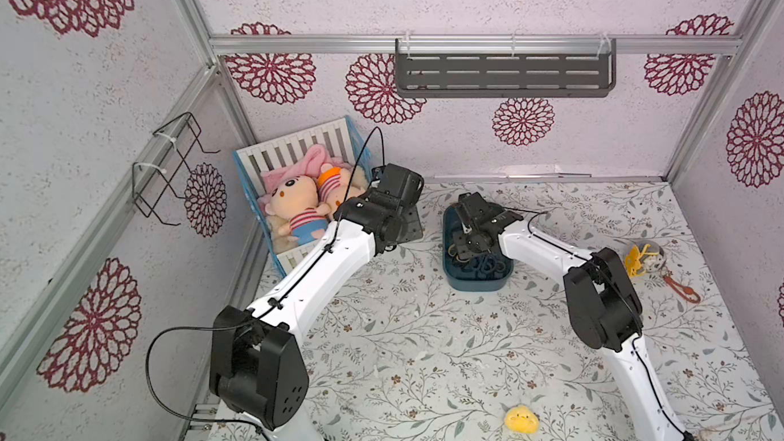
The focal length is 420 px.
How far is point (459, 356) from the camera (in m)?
0.908
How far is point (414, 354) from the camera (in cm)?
91.3
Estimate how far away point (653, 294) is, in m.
1.005
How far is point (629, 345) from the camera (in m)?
0.629
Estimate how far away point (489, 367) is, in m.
0.891
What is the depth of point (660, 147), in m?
1.217
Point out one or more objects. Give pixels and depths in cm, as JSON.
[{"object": "pink plush doll", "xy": [290, 194], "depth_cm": 98.5}, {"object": "red orange small tool", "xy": [683, 290], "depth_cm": 100.8}, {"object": "yellow toy with glass ball", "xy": [643, 258], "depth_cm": 98.9}]
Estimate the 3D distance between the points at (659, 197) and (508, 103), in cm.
51.3
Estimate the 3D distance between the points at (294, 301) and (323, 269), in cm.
5.4
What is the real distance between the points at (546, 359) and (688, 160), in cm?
72.4
